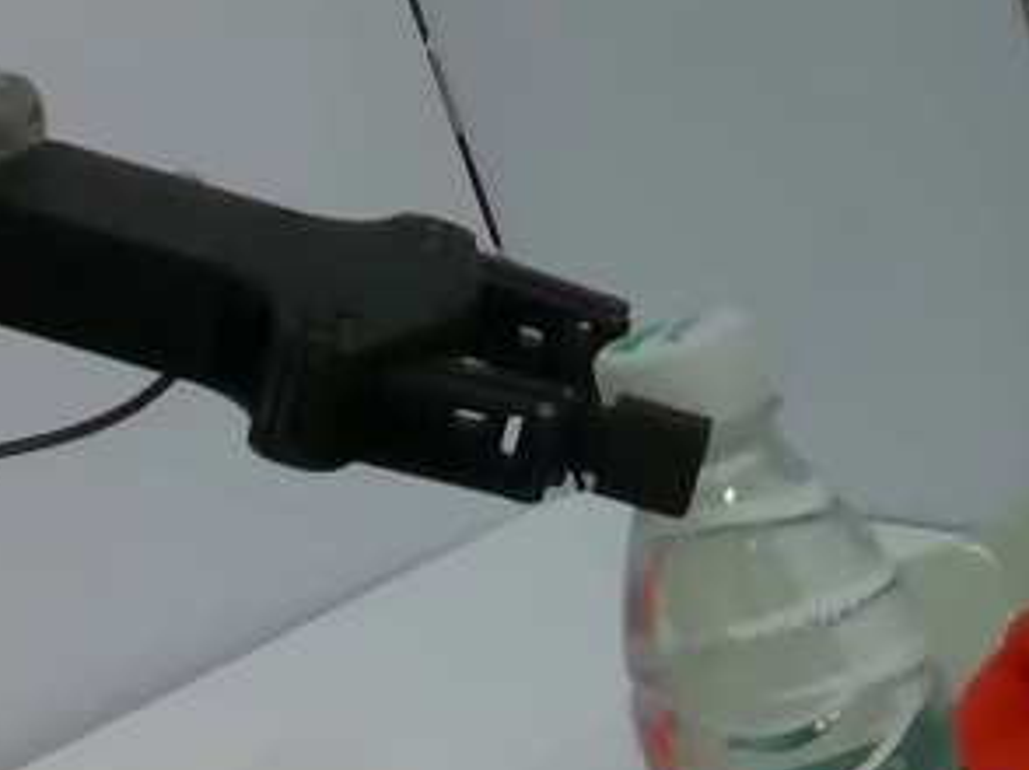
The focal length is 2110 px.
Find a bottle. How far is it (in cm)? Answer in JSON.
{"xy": [796, 715], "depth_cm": 39.8}
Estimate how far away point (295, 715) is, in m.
0.84
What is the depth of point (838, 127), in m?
0.77
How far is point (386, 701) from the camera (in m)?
0.82
